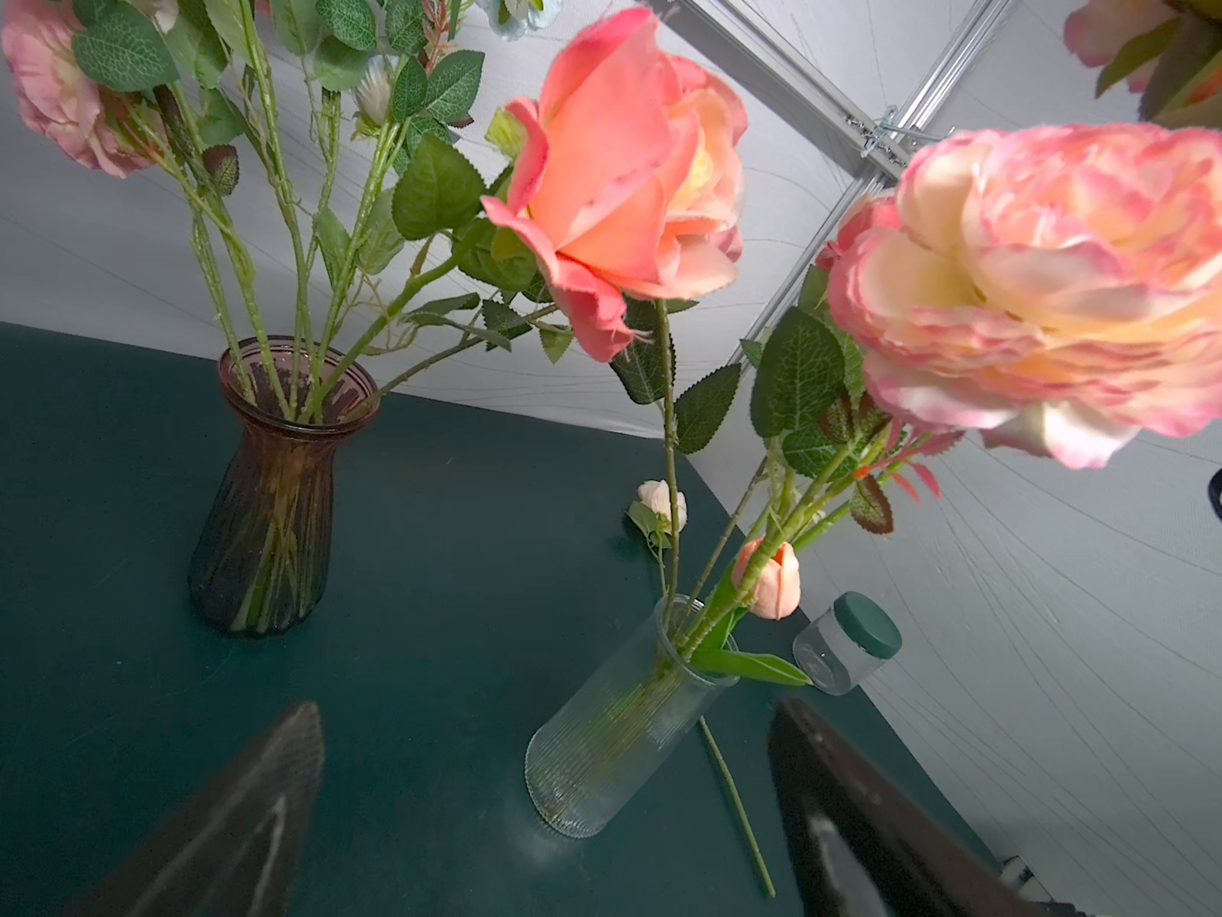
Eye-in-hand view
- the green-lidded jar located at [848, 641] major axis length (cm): 12.6
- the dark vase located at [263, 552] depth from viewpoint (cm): 38.0
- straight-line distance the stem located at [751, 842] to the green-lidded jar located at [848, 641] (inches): 11.2
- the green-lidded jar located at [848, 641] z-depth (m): 0.653
